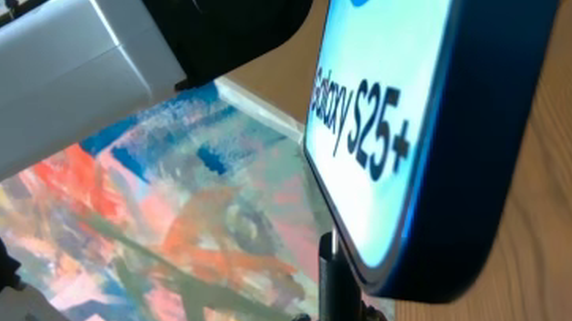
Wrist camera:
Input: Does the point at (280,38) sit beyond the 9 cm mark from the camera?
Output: yep
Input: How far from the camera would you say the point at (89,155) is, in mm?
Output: 975 mm
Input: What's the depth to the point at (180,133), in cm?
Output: 90.5 cm
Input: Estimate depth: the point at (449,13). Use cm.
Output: 4.1 cm
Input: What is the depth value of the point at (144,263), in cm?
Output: 111.2 cm
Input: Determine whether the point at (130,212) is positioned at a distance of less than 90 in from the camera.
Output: yep
